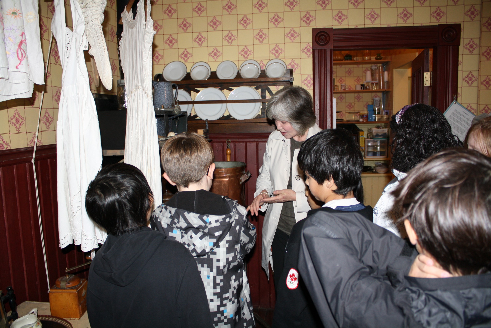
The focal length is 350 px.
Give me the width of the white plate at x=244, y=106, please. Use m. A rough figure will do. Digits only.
0.2
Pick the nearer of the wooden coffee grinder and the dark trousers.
wooden coffee grinder
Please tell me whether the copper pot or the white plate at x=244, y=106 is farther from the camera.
white plate
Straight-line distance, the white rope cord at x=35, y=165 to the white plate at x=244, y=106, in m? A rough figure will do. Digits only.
1.3
